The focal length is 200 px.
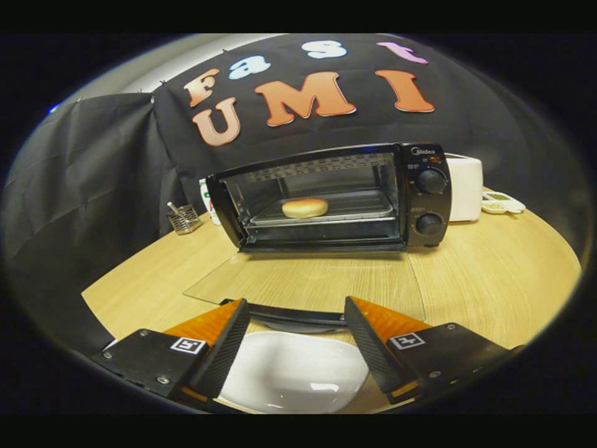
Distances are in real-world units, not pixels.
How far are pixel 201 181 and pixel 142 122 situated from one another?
980mm

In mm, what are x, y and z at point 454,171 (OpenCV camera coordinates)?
(298, -119, 292)

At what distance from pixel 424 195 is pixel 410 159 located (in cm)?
5.4

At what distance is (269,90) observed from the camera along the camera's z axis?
2.499 ft

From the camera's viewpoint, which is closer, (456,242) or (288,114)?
(456,242)

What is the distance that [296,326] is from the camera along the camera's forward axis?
6.83 inches

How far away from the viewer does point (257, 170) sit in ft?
0.915

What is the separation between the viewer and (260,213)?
0.386m

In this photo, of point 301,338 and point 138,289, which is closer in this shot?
point 301,338

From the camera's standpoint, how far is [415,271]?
0.778 ft

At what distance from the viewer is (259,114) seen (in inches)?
33.65

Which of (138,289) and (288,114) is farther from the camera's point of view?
(288,114)

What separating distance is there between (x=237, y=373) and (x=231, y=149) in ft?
3.711

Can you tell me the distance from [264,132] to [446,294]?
1016 millimetres

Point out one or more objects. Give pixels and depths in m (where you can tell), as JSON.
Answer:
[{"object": "door handle", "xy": [289, 313], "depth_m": 0.176}, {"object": "desk", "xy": [488, 280]}, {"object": "toaster oven", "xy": [326, 199]}, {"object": "white plate", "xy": [289, 373], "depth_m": 0.136}]

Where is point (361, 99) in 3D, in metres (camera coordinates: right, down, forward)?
(0.270, -0.613, 0.681)

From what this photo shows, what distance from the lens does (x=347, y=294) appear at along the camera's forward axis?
233 mm

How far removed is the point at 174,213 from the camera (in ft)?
2.221
